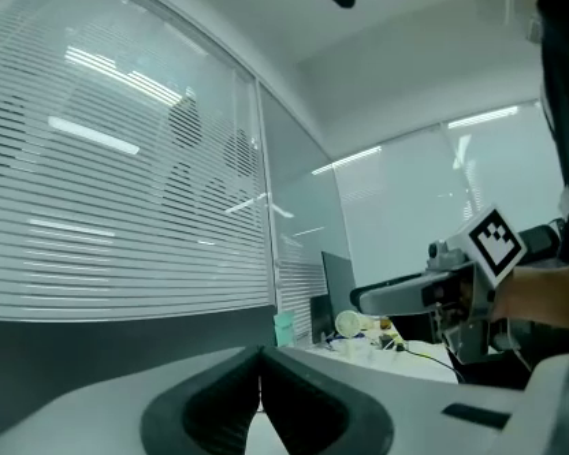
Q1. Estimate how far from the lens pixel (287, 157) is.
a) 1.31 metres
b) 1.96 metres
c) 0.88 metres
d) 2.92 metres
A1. a

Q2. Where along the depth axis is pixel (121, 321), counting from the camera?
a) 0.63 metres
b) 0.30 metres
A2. b

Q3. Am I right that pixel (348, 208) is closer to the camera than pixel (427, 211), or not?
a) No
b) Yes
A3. a

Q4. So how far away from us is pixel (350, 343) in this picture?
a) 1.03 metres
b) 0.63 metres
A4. b

